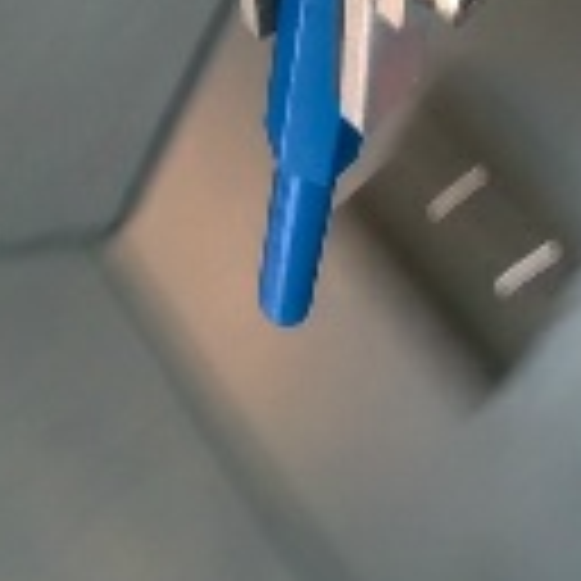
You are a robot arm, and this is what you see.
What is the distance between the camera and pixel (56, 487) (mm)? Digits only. 485
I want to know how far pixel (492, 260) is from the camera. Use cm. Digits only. 40.5
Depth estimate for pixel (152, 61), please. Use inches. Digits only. 19.6
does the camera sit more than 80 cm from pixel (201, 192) nope
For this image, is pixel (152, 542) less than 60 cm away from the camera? yep
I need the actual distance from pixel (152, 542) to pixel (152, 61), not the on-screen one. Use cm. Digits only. 24.6
